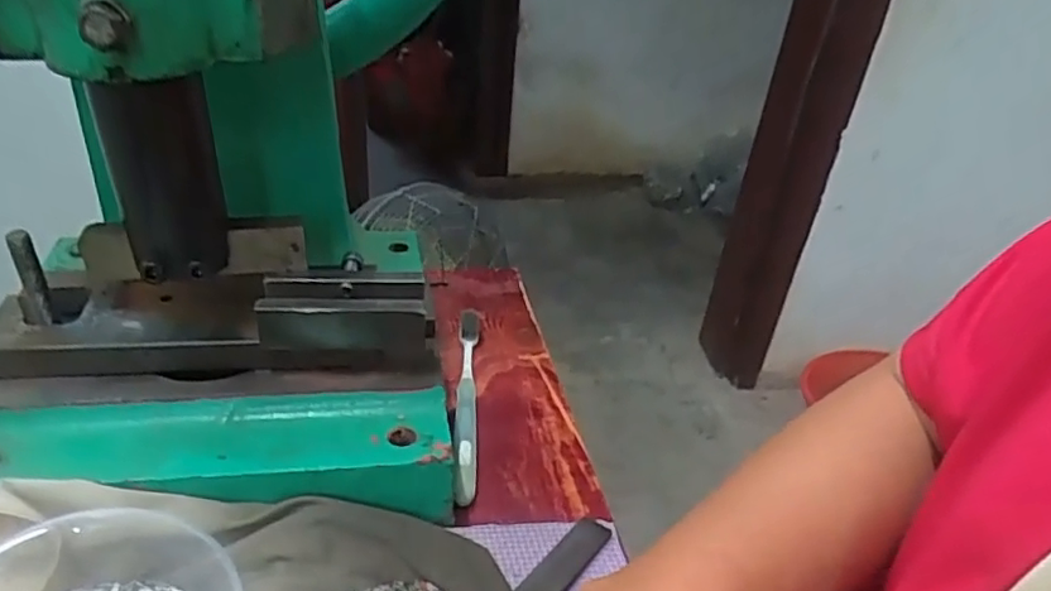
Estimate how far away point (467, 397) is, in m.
0.479
